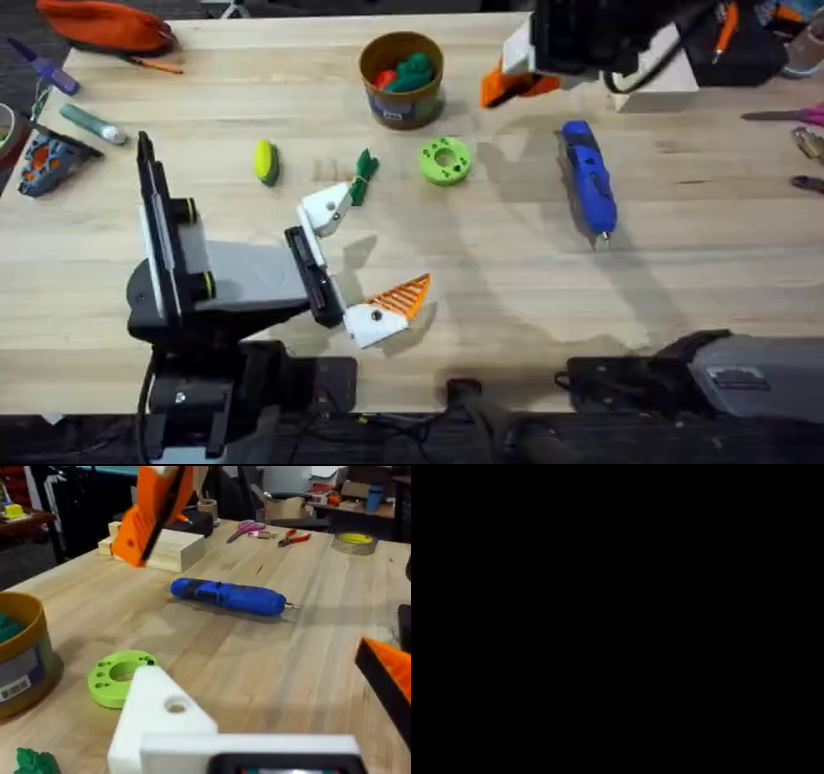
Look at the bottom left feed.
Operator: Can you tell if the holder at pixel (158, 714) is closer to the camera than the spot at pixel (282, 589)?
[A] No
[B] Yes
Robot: [B] Yes
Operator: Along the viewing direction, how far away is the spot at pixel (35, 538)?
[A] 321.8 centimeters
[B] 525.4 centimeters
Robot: [A] 321.8 centimeters
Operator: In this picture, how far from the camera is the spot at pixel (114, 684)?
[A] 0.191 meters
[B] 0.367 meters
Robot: [B] 0.367 meters
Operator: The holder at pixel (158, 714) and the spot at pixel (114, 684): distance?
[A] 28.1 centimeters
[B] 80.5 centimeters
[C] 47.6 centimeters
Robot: [A] 28.1 centimeters
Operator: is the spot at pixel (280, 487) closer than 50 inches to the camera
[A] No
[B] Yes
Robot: [A] No
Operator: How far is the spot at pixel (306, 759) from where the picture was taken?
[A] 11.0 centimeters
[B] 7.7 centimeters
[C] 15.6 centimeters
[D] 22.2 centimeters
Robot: [B] 7.7 centimeters
